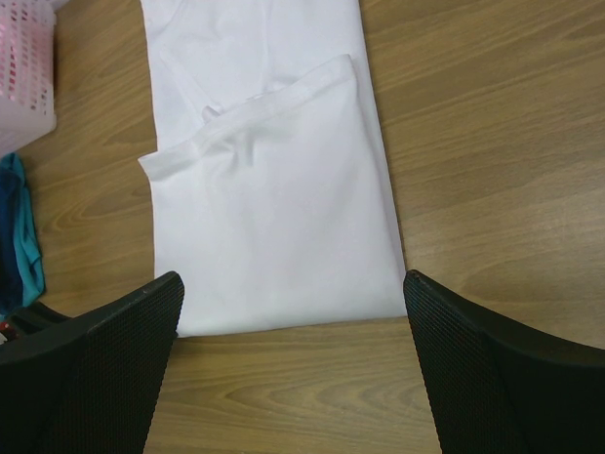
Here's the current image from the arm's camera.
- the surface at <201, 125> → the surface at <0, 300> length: 36.4 centimetres
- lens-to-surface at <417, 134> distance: 27.2 centimetres
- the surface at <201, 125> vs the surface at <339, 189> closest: the surface at <339, 189>
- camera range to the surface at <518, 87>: 24.3 centimetres
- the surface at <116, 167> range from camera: 44.2 centimetres
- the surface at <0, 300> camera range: 48.2 centimetres
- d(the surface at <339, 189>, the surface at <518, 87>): 13.3 centimetres
